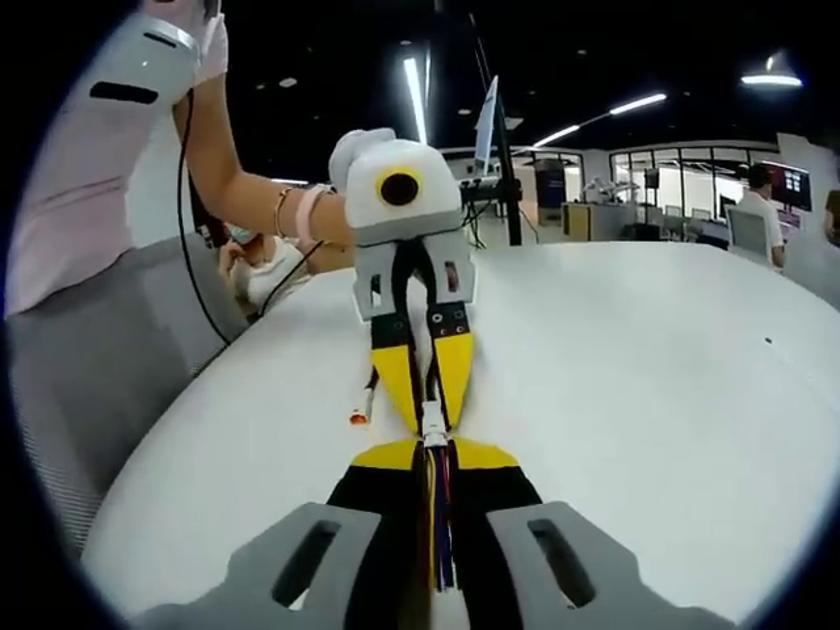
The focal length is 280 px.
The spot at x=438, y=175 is one hundred twenty-six millimetres above the work surface.
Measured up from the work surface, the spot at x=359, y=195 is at one hundred twenty-two millimetres.
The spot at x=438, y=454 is zero millimetres above the work surface.
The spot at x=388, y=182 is one hundred twenty-six millimetres above the work surface.
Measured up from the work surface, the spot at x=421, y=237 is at eighty-six millimetres.
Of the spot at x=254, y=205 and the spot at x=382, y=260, the spot at x=254, y=205 is higher.
